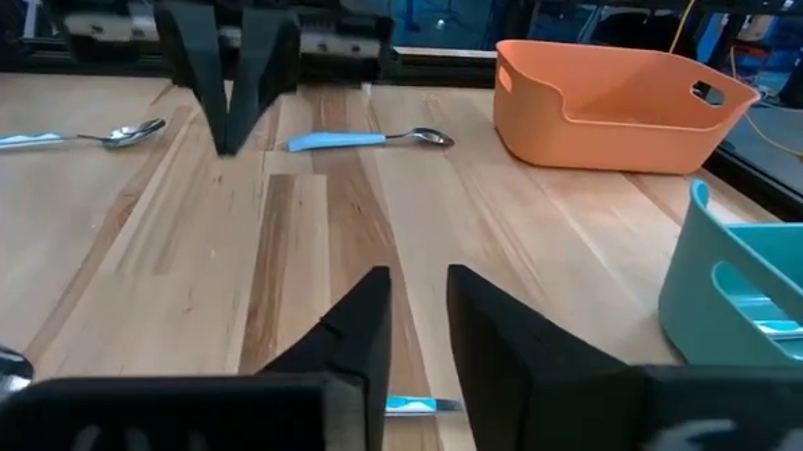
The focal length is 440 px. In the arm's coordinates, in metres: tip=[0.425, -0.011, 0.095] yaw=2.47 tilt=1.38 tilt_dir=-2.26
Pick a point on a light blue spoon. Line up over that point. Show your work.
Light blue spoon: at (360, 139)
Where the gripper would land: below the picture
Gap right in the picture ≈ -0.023 m
Gap up in the picture ≈ 0.287 m
Picture right, in the arm's axes = (cos(yaw), sin(yaw)) = (cos(2.47), sin(2.47)) = (-0.783, 0.622)
Picture up, in the arm's axes = (-sin(yaw), cos(yaw)) = (-0.622, -0.783)
Move = gap right × picture right + gap up × picture up = -0.023 × (-0.783, 0.622) + 0.287 × (-0.622, -0.783) = (-0.161, -0.239) m
Goal = tip + move = (0.425, -0.011) + (-0.161, -0.239) = (0.264, -0.250) m
Distance to move = √((-0.161)² + (-0.239)²) = 0.288 m
Lined up before moving (within 0.02 m)? 0.288 ≥ 0.02, so no
